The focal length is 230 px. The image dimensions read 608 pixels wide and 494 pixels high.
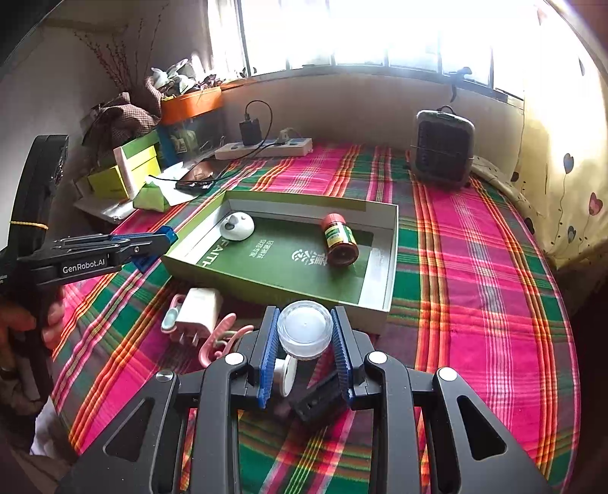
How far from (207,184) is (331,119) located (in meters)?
0.378

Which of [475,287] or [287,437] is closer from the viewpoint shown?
[287,437]

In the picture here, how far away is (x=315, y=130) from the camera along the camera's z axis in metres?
0.594

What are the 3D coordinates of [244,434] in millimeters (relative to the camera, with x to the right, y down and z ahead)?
(-41, 126, 125)

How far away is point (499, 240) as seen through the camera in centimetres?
24.0

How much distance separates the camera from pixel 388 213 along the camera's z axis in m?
0.258

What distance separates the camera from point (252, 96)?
1.953 feet

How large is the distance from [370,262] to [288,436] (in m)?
0.180

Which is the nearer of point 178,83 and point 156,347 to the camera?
point 156,347

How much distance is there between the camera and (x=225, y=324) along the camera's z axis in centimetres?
17.0

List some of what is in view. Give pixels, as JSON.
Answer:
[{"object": "clear round plastic cap", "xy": [305, 329]}]

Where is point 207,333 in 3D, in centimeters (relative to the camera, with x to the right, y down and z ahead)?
(-7.6, 6.3, 16.9)

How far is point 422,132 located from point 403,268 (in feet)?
0.868

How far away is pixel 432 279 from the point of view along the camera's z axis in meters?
0.211

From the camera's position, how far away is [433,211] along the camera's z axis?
300 millimetres

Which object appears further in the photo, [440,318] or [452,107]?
[452,107]

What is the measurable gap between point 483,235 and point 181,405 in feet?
1.173

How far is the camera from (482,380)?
0.126m
